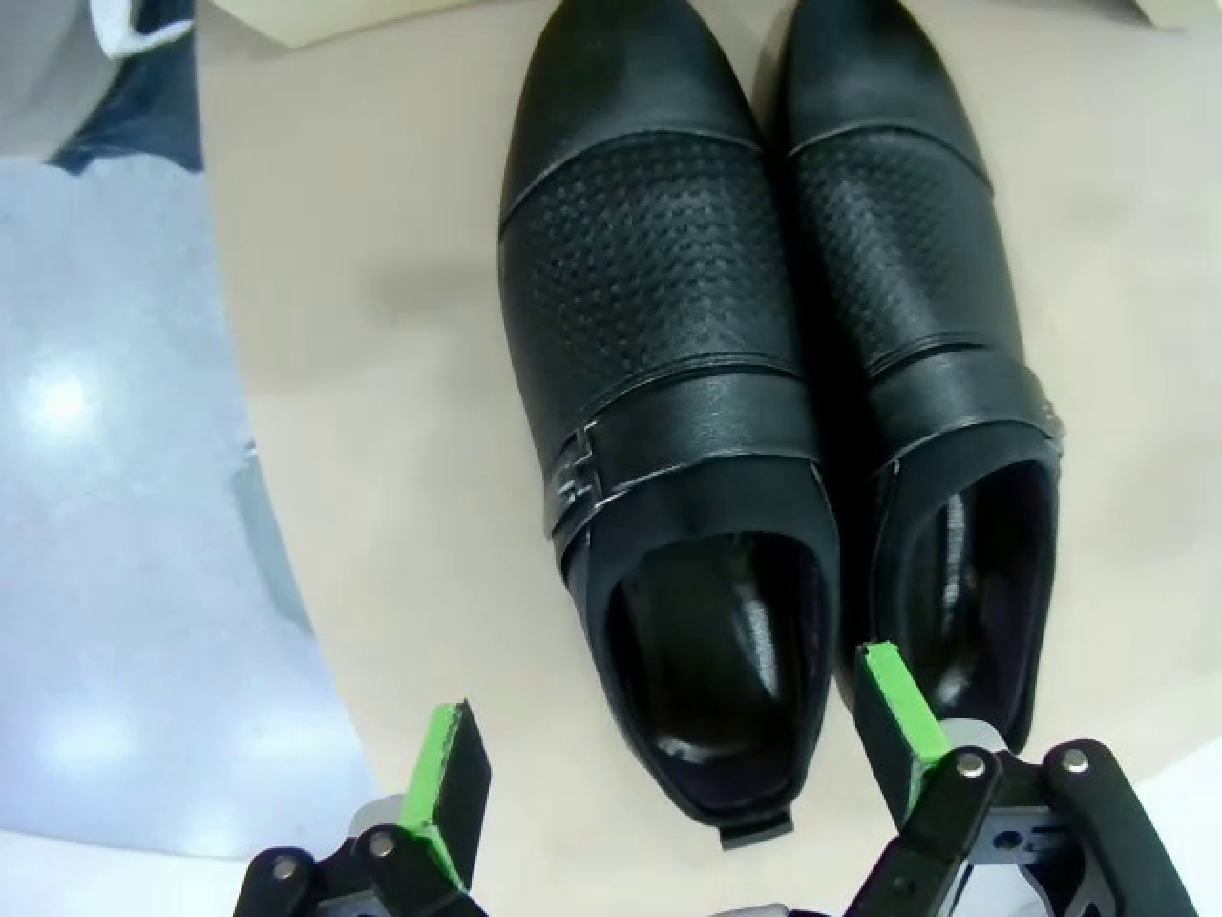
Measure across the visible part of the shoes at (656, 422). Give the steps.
True size ≈ 8.1 cm
Edges: (535, 445), (810, 393)
Size in the image = √((810 − 535)² + (445 − 393)²) = 280 px
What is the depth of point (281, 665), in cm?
128.2
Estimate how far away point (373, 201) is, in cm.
22.9
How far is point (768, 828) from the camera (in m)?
0.18
